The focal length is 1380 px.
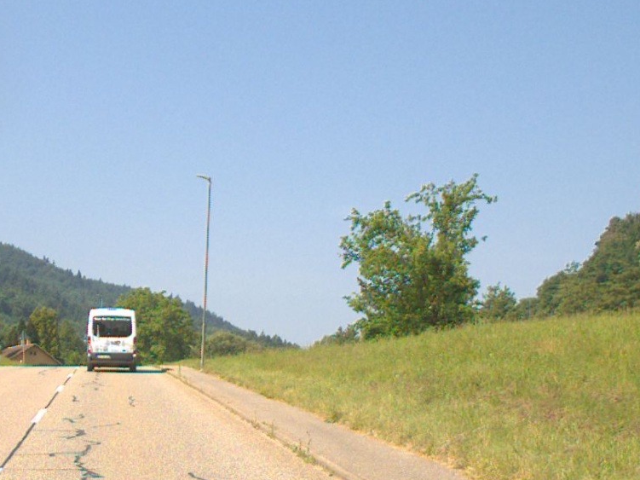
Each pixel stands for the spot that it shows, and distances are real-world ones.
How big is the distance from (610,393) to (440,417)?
11.3ft

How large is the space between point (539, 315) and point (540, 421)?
42.4 ft

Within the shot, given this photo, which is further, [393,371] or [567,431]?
[393,371]

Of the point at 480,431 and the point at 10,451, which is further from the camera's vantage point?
the point at 10,451

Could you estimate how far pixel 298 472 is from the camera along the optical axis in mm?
15615

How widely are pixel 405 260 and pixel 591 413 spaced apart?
41020mm

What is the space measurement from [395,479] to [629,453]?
99.9 inches

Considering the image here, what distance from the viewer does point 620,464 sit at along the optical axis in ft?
40.7

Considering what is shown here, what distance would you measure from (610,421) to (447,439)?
3137 millimetres

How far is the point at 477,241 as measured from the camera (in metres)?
54.4

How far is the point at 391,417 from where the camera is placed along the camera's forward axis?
20644 millimetres

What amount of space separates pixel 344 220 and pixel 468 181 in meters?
4.99

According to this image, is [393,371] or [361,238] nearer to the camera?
[393,371]

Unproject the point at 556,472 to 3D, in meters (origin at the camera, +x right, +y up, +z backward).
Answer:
(2.16, -2.04, -12.90)

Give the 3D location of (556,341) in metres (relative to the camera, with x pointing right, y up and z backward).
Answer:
(3.62, -1.51, -21.82)

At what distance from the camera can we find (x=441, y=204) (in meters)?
54.6

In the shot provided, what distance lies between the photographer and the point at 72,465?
53.2 feet

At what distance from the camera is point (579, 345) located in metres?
20.5

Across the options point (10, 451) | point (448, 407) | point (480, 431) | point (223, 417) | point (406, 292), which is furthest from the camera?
point (406, 292)

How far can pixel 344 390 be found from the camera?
2693 cm

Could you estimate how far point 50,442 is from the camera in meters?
19.6

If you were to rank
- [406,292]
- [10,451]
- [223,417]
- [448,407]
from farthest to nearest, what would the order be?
[406,292], [223,417], [448,407], [10,451]

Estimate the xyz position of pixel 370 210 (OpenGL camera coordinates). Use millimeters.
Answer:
(1944, 1101, -54875)
